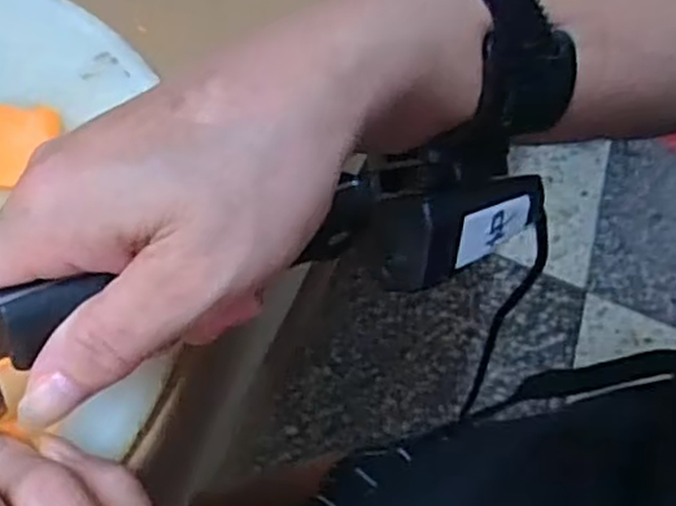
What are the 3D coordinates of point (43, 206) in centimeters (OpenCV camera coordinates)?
(-6.7, -1.0, 16.6)

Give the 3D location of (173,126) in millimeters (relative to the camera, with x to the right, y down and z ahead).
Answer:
(-38, -29, 173)

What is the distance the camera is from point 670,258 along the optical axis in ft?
4.109

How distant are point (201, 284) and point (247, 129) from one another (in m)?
0.037

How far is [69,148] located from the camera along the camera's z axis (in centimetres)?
17.2

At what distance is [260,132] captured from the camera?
0.174 meters

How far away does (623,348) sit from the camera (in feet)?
3.915

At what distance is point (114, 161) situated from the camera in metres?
0.168

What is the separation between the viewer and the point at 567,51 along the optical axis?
24.3cm

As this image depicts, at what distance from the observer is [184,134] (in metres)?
0.172

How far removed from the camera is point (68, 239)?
0.168 m

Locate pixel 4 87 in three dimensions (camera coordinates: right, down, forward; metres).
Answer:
(-0.152, -0.075, 0.324)

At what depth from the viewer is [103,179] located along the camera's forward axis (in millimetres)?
166
